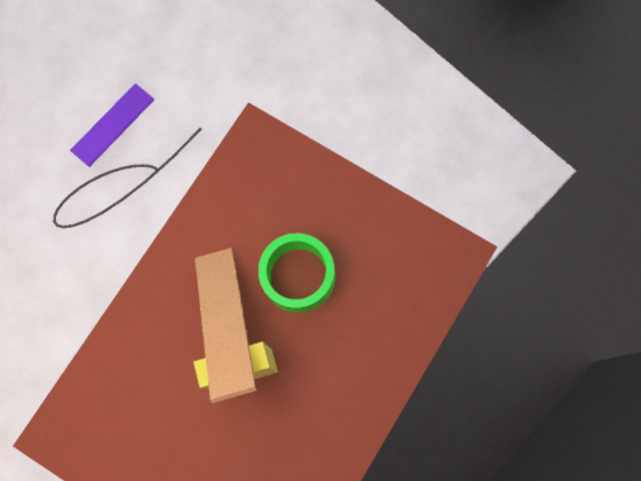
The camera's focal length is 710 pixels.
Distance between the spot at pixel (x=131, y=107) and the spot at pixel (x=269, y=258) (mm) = 304
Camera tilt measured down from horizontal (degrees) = 76
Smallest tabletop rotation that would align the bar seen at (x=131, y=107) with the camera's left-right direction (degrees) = 49
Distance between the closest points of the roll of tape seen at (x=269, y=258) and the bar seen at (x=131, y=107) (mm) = 273
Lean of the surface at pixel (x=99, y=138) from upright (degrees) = 90
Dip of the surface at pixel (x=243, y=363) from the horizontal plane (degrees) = 35
